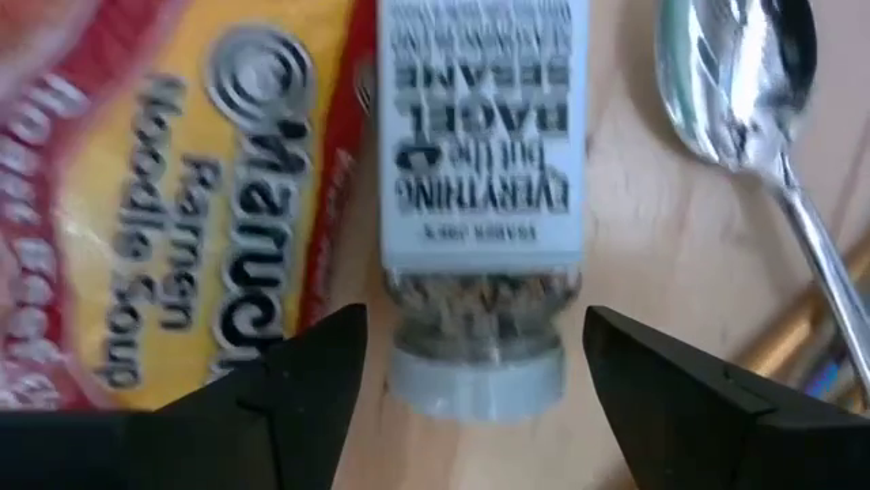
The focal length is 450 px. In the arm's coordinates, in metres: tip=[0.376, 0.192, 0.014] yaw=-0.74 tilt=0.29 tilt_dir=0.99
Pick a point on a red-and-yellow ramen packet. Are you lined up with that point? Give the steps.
Red-and-yellow ramen packet: pixel (165, 204)
Where the gripper would land: (479, 323)
Error right in the image ≈ -0.067 m
Error up in the image ≈ 0.029 m
Image right, in the arm's axes = (cos(yaw), sin(yaw)) = (cos(-0.74), sin(-0.74)) = (0.738, -0.674)
Image up, in the arm's axes = (-sin(yaw), cos(yaw)) = (0.674, 0.738)
Move = error right × image right + error up × image up = -0.067 × (0.738, -0.674) + 0.029 × (0.674, 0.738) = (-0.030, 0.067) m
Goal = tip + move = (0.376, 0.192) + (-0.030, 0.067) = (0.346, 0.259) m
Length of the move = √((-0.030)² + 0.067²) = 0.073 m
Lined up (within 0.02 m)? 0.073 ≥ 0.02, so no
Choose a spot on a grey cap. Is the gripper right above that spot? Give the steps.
Grey cap: pixel (476, 379)
Where the gripper would land: (479, 323)
Error right in the image ≈ -0.002 m
Error up in the image ≈ -0.007 m
Image right, in the arm's axes = (cos(yaw), sin(yaw)) = (cos(-0.74), sin(-0.74)) = (0.738, -0.674)
Image up, in the arm's axes = (-sin(yaw), cos(yaw)) = (0.674, 0.738)
Move = error right × image right + error up × image up = -0.002 × (0.738, -0.674) + (-0.007) × (0.674, 0.738) = (-0.006, -0.004) m
Goal = tip + move = (0.376, 0.192) + (-0.006, -0.004) = (0.370, 0.188) m
Length of the move = √((-0.006)² + (-0.004)²) = 0.007 m
Lined up (within 0.02 m)? 0.007 < 0.02, so yes
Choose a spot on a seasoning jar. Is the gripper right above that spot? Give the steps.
Seasoning jar: pixel (483, 151)
Where the gripper would land: (479, 323)
Error right in the image ≈ 0.000 m
Error up in the image ≈ 0.039 m
Image right, in the arm's axes = (cos(yaw), sin(yaw)) = (cos(-0.74), sin(-0.74)) = (0.738, -0.674)
Image up, in the arm's axes = (-sin(yaw), cos(yaw)) = (0.674, 0.738)
Move = error right × image right + error up × image up = 0.000 × (0.738, -0.674) + 0.039 × (0.674, 0.738) = (0.026, 0.029) m
Goal = tip + move = (0.376, 0.192) + (0.026, 0.029) = (0.402, 0.221) m
Length of the move = √(0.026² + 0.029²) = 0.039 m
Lined up (within 0.02 m)? 0.039 ≥ 0.02, so no
